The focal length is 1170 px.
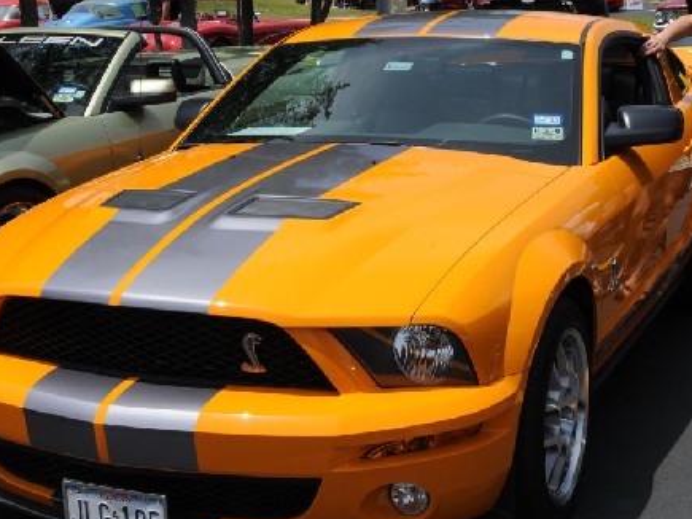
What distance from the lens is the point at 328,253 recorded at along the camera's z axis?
3.17 meters

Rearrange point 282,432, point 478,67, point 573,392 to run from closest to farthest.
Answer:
point 282,432 < point 573,392 < point 478,67

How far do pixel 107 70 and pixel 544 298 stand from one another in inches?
169

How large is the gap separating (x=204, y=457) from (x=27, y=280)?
2.55ft

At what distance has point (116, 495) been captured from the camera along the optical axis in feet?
9.84

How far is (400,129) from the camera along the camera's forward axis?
14.2 feet

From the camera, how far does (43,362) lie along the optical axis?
3193 mm

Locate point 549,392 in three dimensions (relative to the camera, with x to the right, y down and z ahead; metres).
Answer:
(0.59, 0.38, 3.39)

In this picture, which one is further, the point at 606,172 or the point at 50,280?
the point at 606,172

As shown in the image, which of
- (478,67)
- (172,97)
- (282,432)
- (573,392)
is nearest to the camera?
(282,432)

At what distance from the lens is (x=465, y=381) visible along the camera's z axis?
2.99 m

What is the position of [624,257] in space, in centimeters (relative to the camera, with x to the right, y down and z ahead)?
(97, -1, 411)

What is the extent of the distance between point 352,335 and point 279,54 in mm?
2448

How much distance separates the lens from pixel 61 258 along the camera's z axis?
10.8 feet

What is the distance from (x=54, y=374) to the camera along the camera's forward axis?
10.2ft

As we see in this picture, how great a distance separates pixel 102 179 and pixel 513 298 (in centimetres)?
177

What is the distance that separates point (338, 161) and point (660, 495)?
1.53 m

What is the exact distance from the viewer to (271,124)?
4576mm

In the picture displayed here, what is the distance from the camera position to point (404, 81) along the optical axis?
452 centimetres

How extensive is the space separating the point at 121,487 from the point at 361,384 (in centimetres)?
68

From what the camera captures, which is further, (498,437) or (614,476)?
(614,476)

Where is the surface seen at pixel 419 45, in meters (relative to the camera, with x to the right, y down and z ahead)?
(0.29, -0.86, 4.68)

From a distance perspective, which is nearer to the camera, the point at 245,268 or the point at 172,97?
the point at 245,268
